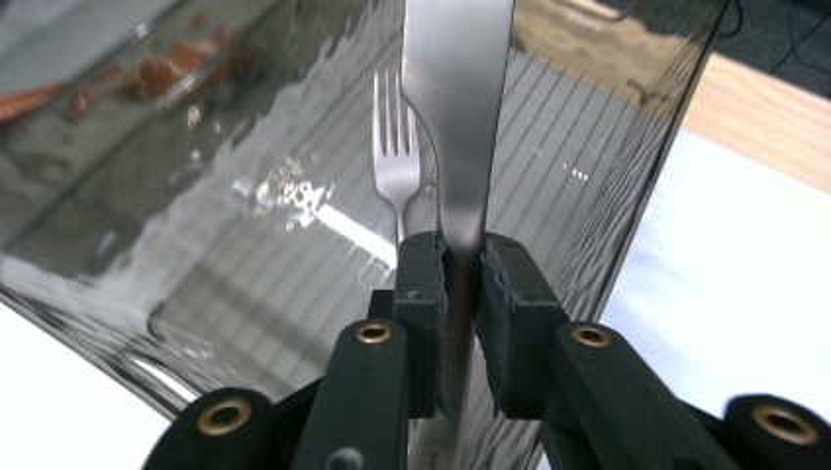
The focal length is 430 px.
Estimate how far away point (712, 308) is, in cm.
19.5
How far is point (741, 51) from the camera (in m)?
1.220
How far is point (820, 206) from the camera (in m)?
0.218
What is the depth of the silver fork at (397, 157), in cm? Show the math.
Actual size ≈ 2.4 cm
Opposite edges: (373, 157), (420, 157)
Apparent size = 420 − 373 = 47 px
Depth = focal length × actual size / apparent size = 430 × 2.4 / 47 = 22.0 cm
